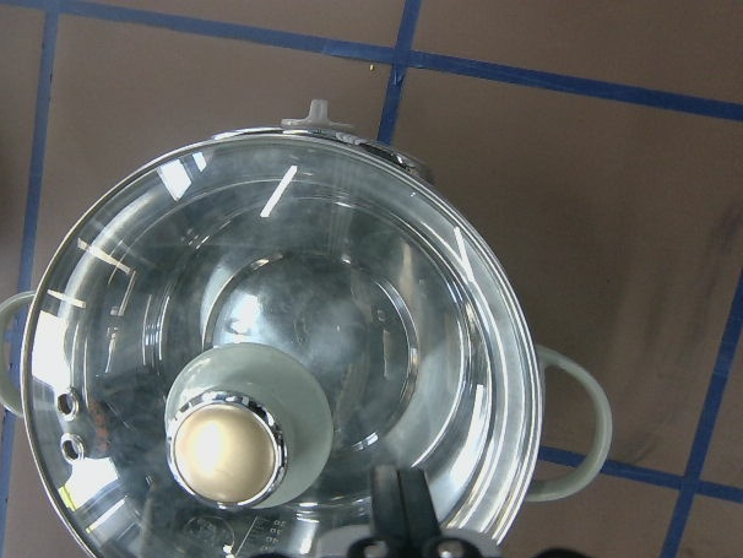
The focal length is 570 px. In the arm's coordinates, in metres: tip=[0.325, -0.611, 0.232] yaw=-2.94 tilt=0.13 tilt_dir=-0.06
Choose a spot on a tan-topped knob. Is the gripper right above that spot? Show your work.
Tan-topped knob: at (226, 448)
Where the gripper would land: (412, 381)
Offset right in the image ≈ -0.062 m
Offset up in the image ≈ 0.002 m
Image right, in the arm's axes = (cos(yaw), sin(yaw)) = (cos(-2.94), sin(-2.94)) = (-0.980, -0.200)
Image up, in the arm's axes = (-sin(yaw), cos(yaw)) = (0.200, -0.980)
Move = offset right × image right + offset up × image up = -0.062 × (-0.980, -0.200) + 0.002 × (0.200, -0.980) = (0.061, 0.010) m
Goal = tip + move = (0.325, -0.611) + (0.061, 0.010) = (0.386, -0.601) m
Length of the move = √(0.061² + 0.010²) = 0.062 m
Lined up (within 0.02 m)? 0.062 ≥ 0.02, so no
